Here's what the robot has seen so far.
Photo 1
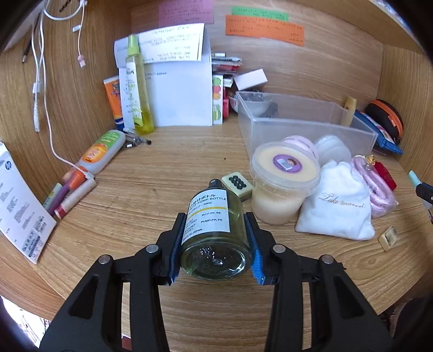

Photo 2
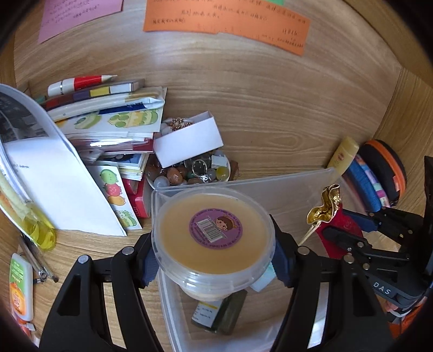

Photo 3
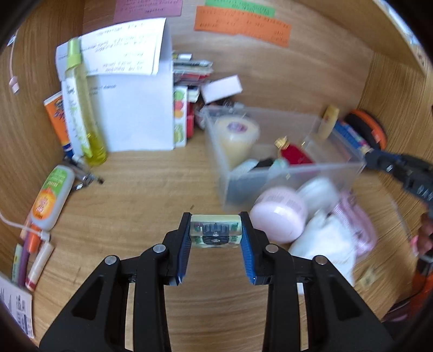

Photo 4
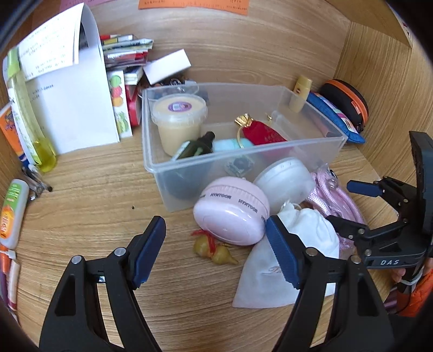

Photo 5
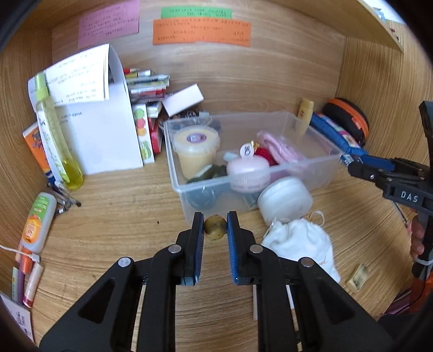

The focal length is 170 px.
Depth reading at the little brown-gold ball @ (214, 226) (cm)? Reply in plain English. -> It's roughly 11cm from the lens.
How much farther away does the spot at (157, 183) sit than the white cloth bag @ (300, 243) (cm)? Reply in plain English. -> Roughly 12cm farther from the camera.
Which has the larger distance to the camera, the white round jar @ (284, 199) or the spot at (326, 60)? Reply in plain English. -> The spot at (326, 60) is deeper.
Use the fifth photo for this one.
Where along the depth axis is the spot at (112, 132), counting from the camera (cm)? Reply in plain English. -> 22cm, roughly.
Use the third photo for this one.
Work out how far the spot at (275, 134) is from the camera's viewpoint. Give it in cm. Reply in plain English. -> Depth: 32cm.
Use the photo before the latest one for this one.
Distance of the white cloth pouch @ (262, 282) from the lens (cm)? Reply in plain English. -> It's 10cm away.
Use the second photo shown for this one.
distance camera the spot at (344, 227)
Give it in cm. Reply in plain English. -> The spot at (344, 227) sits about 13cm away.
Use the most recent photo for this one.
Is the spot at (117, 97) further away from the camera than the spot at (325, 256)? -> Yep
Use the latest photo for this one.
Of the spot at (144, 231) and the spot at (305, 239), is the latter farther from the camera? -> Nope
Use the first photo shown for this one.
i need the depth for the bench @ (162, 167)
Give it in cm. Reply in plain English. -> Estimated at 24cm.
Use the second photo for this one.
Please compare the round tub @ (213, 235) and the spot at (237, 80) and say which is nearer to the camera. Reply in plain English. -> the round tub @ (213, 235)
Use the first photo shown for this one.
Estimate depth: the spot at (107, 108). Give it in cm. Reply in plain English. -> The depth is 29cm.
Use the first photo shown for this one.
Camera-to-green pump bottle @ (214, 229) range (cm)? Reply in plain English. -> I'd say 8cm.
